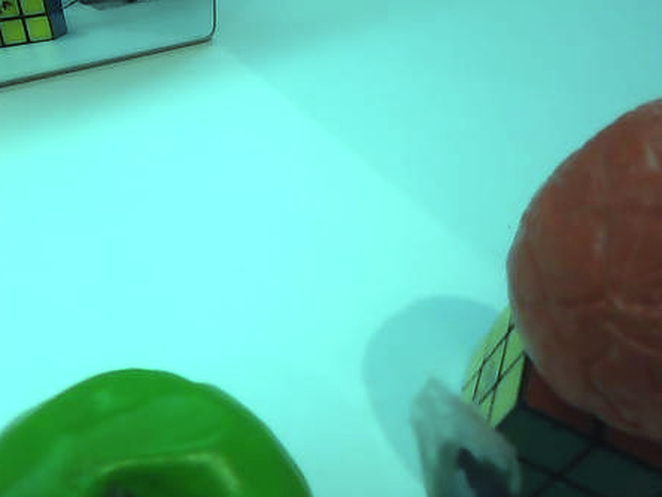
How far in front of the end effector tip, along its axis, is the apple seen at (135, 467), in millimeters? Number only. 20
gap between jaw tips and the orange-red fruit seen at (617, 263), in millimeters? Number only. 93
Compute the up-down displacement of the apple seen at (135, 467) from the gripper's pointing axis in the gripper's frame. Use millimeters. down 26
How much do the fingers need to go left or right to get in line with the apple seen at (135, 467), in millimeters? left 9
